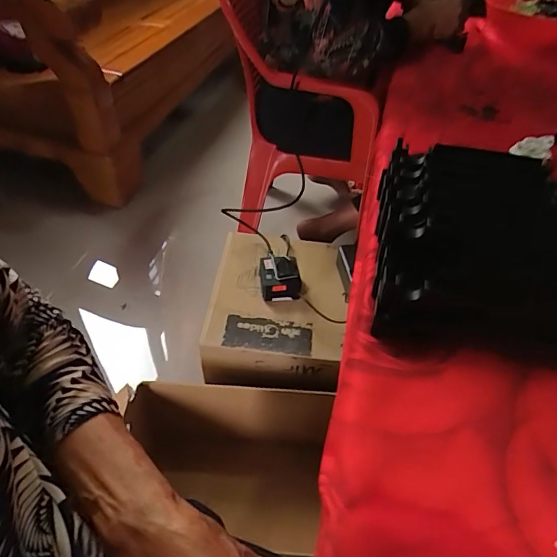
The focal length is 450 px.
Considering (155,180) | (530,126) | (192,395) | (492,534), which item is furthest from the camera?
(155,180)

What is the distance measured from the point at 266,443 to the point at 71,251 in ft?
3.384

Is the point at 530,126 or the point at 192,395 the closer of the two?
the point at 192,395

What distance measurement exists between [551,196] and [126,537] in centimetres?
49.6

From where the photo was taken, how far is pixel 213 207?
161.3 centimetres

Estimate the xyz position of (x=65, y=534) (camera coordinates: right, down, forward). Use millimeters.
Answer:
(-129, 154, 272)

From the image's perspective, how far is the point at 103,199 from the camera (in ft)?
4.267

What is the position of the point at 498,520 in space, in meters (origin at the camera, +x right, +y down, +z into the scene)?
(0.153, 0.168, 0.313)

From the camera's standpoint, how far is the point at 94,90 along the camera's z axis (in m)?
1.071

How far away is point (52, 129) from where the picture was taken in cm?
122.8

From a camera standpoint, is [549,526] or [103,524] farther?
[549,526]

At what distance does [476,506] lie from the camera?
0.321 m

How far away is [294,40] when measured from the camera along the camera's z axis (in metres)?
0.834

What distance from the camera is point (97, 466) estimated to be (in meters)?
0.293

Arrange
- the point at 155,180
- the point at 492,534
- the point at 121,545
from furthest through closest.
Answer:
the point at 155,180, the point at 492,534, the point at 121,545

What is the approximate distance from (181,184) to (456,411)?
151.6 centimetres

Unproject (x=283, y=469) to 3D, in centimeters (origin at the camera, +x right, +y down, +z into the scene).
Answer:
(1.0, 35.2, 83.3)

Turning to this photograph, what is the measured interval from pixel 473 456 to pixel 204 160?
154.7 cm

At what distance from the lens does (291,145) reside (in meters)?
0.996

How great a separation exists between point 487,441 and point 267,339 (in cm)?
48.8

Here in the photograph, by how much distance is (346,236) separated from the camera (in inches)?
46.96

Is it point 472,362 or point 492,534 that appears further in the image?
point 472,362

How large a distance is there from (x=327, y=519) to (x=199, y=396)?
47.5cm
